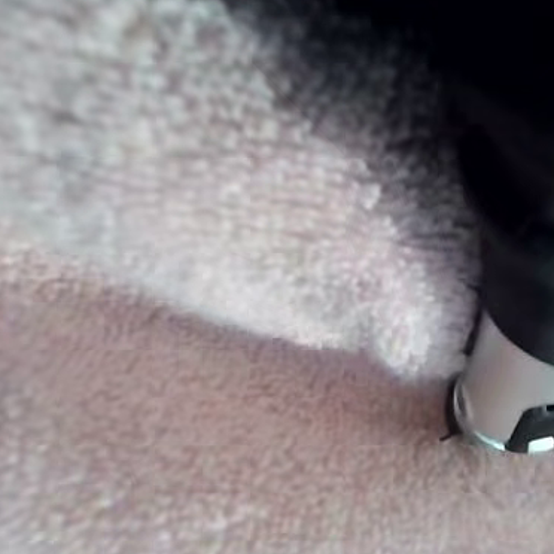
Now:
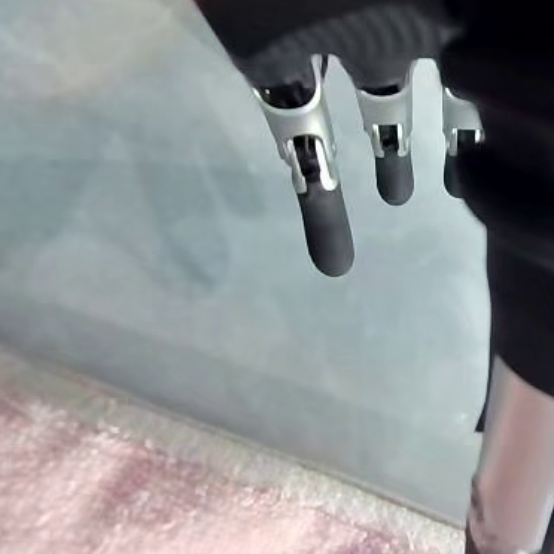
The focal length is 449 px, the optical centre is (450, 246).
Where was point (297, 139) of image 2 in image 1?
moved
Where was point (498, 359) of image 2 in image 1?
on the gripper
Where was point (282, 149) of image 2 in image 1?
moved
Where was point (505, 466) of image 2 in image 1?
moved
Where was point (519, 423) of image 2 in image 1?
moved
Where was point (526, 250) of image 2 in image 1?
on the gripper
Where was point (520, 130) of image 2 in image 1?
on the gripper
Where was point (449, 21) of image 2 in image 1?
on the gripper
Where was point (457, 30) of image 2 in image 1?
on the gripper
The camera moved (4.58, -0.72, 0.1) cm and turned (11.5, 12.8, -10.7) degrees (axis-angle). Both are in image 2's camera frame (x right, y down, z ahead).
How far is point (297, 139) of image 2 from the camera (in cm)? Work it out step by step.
Match in image 1: it moved, so can't triangulate
Depth ≈ 12.8 cm
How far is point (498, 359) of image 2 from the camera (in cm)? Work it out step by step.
Match in image 1: it moves with the camera, so can't triangulate
Depth ≈ 7.1 cm
